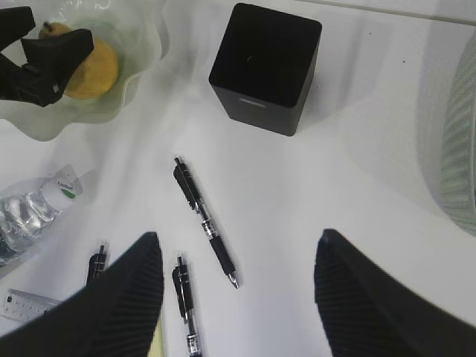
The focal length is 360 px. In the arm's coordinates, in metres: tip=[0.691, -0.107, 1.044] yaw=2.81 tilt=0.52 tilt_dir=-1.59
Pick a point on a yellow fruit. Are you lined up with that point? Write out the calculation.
Yellow fruit: pixel (93, 78)
Where the gripper would land: (275, 205)
Error right in the image ≈ -0.184 m
Error up in the image ≈ 0.131 m
Image right, in the arm's axes = (cos(yaw), sin(yaw)) = (cos(2.81), sin(2.81)) = (-0.946, 0.326)
Image up, in the arm's axes = (-sin(yaw), cos(yaw)) = (-0.326, -0.946)
Move = error right × image right + error up × image up = -0.184 × (-0.946, 0.326) + 0.131 × (-0.326, -0.946) = (0.131, -0.184) m
Goal = tip + move = (0.691, -0.107) + (0.131, -0.184) = (0.822, -0.291) m
Distance to move = √(0.131² + (-0.184)²) = 0.226 m
Lined up (within 0.02 m)? 0.226 ≥ 0.02, so no
